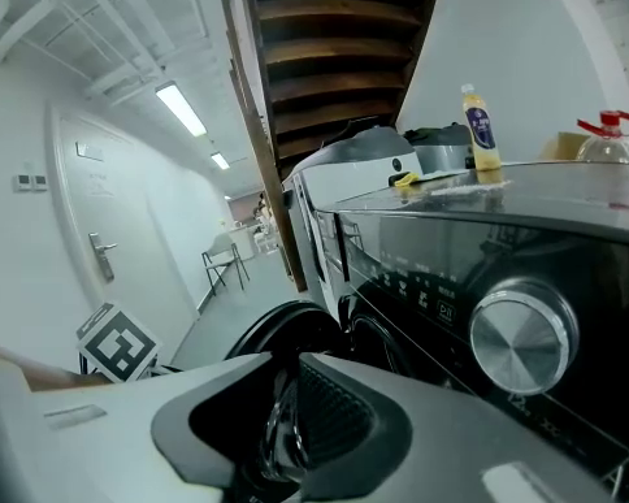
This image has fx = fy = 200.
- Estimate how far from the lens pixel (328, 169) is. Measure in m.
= 0.700
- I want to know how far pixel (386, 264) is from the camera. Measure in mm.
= 213
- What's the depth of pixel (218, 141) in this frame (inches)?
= 121.7
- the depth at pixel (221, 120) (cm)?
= 247.3
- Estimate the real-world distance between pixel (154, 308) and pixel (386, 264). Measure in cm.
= 176.4
